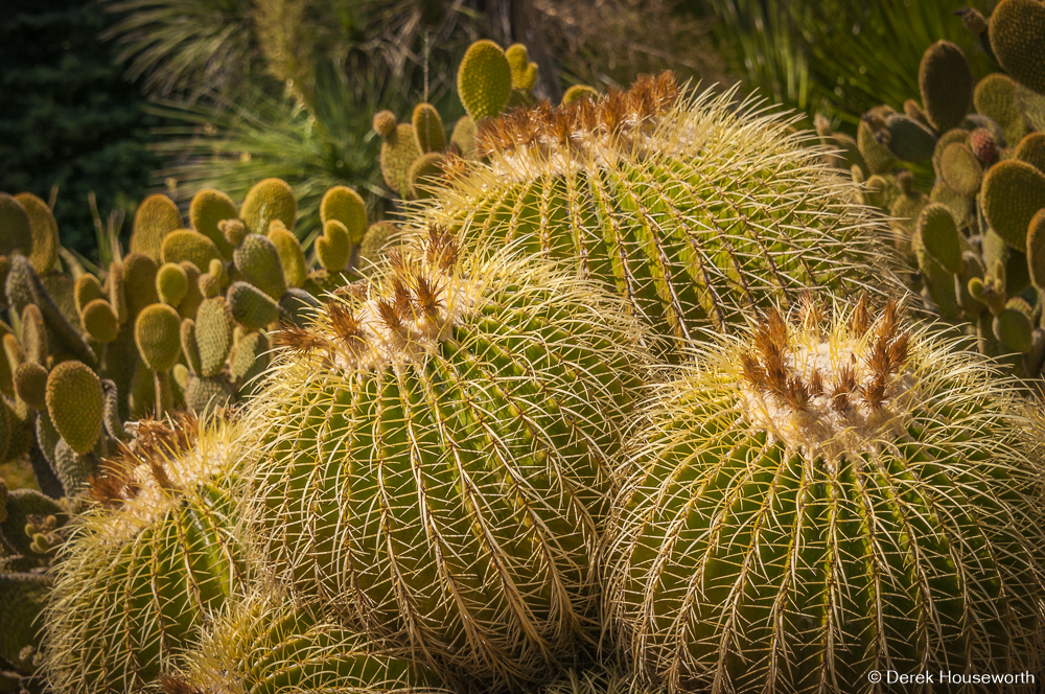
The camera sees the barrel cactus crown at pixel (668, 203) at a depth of 1024 millimeters.
